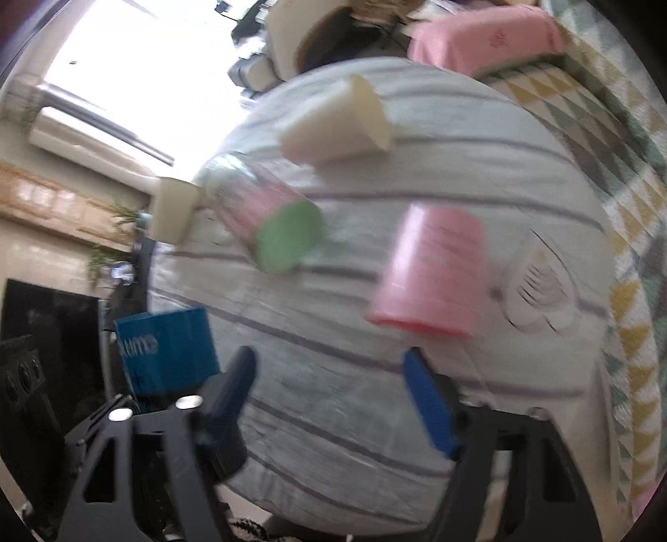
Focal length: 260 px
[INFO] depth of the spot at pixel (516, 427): 2.3 inches
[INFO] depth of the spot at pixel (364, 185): 8.2 inches
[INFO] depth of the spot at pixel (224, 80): 74.0 inches
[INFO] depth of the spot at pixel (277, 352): 8.5 inches
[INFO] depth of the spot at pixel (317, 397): 7.5 inches
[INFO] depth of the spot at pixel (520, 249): 5.5 inches
